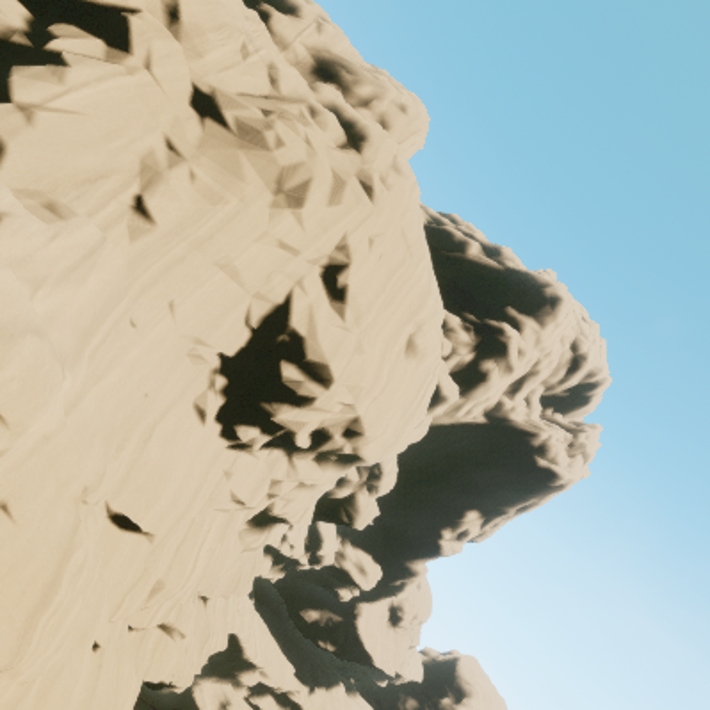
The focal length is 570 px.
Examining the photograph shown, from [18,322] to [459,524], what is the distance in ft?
160

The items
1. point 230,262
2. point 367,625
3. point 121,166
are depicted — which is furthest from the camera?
point 367,625

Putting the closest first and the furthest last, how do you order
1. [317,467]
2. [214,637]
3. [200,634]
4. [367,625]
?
[317,467] < [200,634] < [214,637] < [367,625]

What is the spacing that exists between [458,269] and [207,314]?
27.8 meters

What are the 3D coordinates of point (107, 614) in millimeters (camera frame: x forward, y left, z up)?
(12590, 5487, -5833)

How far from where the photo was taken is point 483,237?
43408 millimetres

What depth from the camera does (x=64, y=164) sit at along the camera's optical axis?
10933 mm

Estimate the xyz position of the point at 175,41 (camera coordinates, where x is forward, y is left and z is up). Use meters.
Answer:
(17.42, 5.17, 9.07)

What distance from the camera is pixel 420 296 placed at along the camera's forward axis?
23.2 m

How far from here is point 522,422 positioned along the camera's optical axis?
1787 inches

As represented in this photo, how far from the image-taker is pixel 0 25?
13.4 meters

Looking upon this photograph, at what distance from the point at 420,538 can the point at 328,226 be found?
4034 cm

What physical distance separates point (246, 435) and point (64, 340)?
8691 mm

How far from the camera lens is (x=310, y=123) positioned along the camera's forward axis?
66.0 feet

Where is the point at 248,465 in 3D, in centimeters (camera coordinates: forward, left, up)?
(1849, 341, -364)

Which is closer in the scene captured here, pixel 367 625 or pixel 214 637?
pixel 214 637

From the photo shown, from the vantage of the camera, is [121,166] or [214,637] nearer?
[121,166]

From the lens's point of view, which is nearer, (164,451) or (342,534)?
(164,451)

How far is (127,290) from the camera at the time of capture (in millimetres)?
12408

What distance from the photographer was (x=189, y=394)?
1628 centimetres

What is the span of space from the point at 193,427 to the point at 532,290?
31.4m

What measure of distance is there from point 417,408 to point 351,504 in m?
10.2

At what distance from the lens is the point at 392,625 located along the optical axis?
57.8 metres
